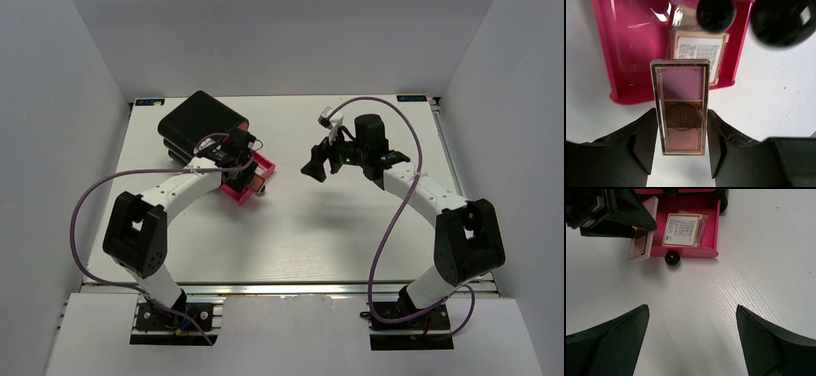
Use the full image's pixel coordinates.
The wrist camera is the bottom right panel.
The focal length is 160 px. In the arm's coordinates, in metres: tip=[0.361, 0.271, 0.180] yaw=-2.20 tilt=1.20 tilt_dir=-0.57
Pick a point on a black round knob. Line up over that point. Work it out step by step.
Black round knob: pixel (672, 258)
Spot straight below the gripper: (708, 325)
Gap right in the picture ≈ -0.065 m
Gap up in the picture ≈ 0.125 m
Picture right, in the arm's axes = (cos(yaw), sin(yaw)) = (cos(-2.20), sin(-2.20)) = (-0.589, -0.808)
Picture up, in the arm's axes = (-sin(yaw), cos(yaw)) = (0.808, -0.589)
Move = gap right × picture right + gap up × picture up = -0.065 × (-0.589, -0.808) + 0.125 × (0.808, -0.589) = (0.139, -0.021) m
Target = tip + move = (0.361, 0.271) + (0.139, -0.021) = (0.500, 0.250) m
Length of the move = √(0.139² + (-0.021)²) = 0.141 m
Lined up before moving (within 0.02 m)? 0.141 ≥ 0.02, so no
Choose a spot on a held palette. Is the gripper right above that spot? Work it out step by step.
Held palette: pixel (640, 245)
Spot straight below the gripper: (708, 325)
Gap right in the picture ≈ -0.094 m
Gap up in the picture ≈ 0.114 m
Picture right, in the arm's axes = (cos(yaw), sin(yaw)) = (cos(-2.20), sin(-2.20)) = (-0.589, -0.808)
Picture up, in the arm's axes = (-sin(yaw), cos(yaw)) = (0.808, -0.589)
Move = gap right × picture right + gap up × picture up = -0.094 × (-0.589, -0.808) + 0.114 × (0.808, -0.589) = (0.147, 0.009) m
Target = tip + move = (0.361, 0.271) + (0.147, 0.009) = (0.508, 0.280) m
Length of the move = √(0.147² + 0.009²) = 0.147 m
Lined up (within 0.02 m)? 0.147 ≥ 0.02, so no
